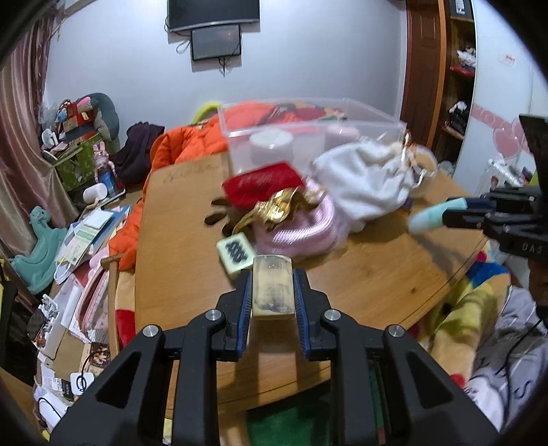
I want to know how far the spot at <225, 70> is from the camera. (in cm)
140cm.
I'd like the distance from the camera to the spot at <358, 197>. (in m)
0.18m.
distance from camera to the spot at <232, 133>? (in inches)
8in.
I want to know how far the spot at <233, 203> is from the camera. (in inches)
7in.
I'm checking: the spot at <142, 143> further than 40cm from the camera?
Yes.
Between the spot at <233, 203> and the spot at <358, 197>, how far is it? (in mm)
116mm.
